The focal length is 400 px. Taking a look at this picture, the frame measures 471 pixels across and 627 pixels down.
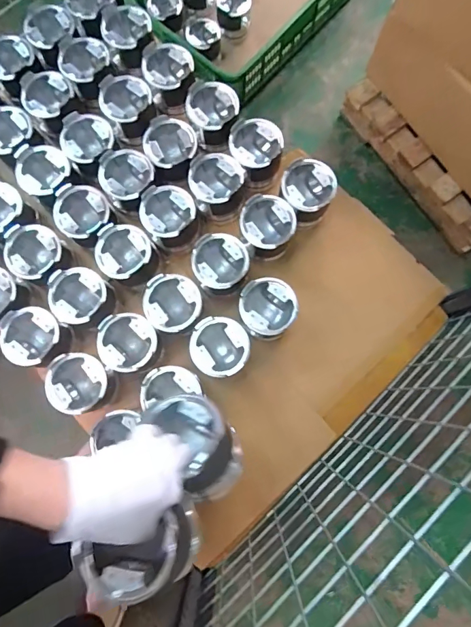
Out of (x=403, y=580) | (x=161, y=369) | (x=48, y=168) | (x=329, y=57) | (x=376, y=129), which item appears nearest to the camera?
(x=161, y=369)

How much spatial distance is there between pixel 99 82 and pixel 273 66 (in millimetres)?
646

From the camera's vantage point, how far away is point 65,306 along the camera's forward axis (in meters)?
0.695

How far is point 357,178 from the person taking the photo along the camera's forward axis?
46.14 inches

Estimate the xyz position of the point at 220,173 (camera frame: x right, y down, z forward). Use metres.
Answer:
(-0.029, -0.268, 0.769)

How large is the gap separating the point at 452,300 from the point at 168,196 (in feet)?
1.819

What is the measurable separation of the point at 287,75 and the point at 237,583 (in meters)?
1.322

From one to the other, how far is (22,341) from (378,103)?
3.495 ft

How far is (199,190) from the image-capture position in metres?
0.741

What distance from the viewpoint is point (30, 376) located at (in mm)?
1079

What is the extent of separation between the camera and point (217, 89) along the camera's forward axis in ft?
2.525

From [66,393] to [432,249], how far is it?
0.970 metres

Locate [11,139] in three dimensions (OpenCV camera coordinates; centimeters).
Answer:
(-42.6, -33.0, 76.7)

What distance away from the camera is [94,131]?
786mm

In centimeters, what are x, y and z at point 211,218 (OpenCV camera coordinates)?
(-4.8, -19.0, 80.6)

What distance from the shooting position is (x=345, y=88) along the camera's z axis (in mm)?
1161

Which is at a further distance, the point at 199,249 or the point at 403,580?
the point at 403,580

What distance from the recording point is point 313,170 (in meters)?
0.737

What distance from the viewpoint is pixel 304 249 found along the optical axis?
0.812 m

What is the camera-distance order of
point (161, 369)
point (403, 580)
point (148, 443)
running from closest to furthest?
1. point (148, 443)
2. point (161, 369)
3. point (403, 580)

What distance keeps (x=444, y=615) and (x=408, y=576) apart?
128 mm

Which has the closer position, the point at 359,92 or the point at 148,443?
the point at 148,443

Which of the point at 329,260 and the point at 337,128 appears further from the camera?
the point at 337,128
